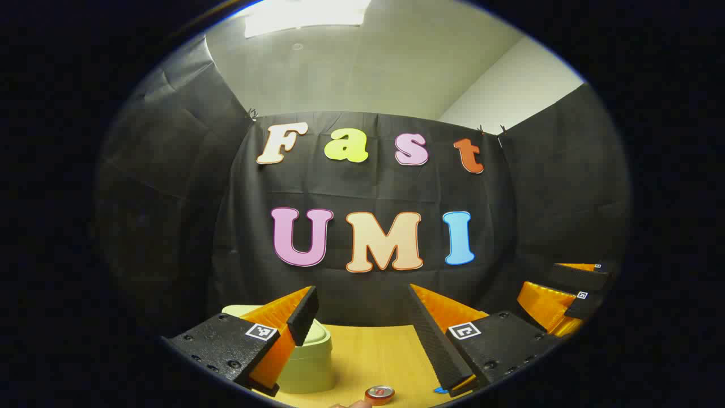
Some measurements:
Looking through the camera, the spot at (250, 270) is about 65.4 centimetres away.
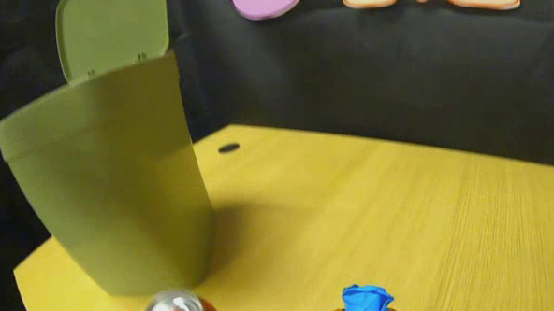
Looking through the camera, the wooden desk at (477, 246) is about 29.9 centimetres away.
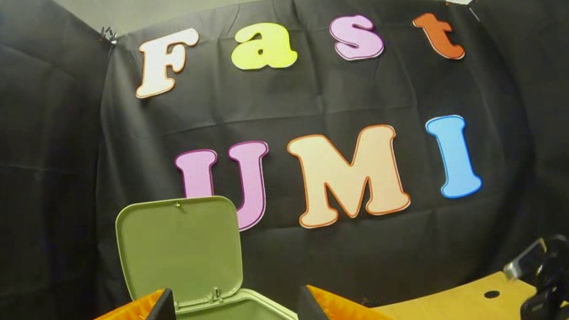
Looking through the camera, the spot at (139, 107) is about 80.5 centimetres away.
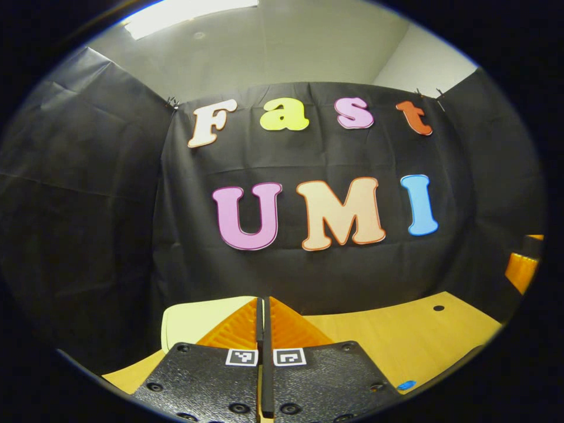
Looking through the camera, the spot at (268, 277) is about 66.3 centimetres away.
